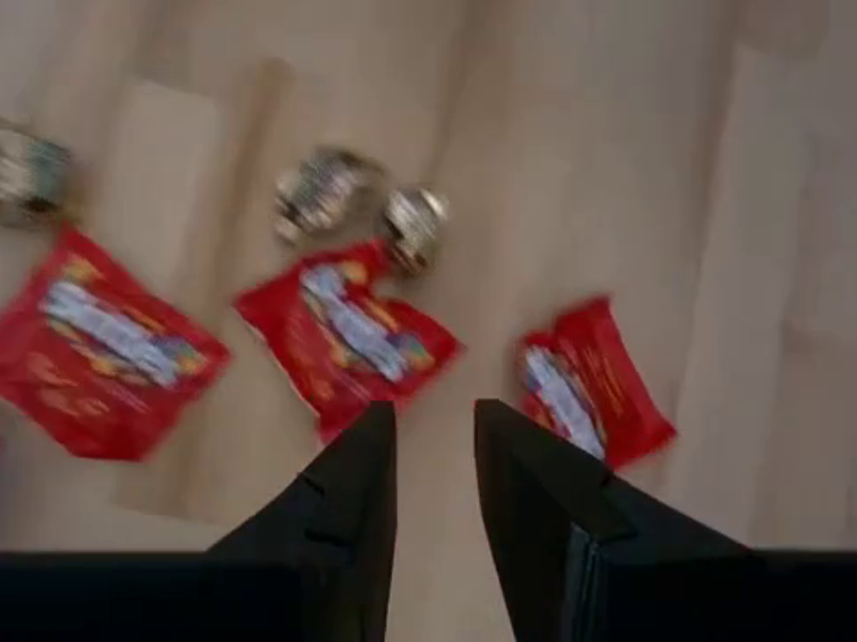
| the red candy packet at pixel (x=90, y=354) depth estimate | 22.5 cm |
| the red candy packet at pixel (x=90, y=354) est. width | 7.8 cm |
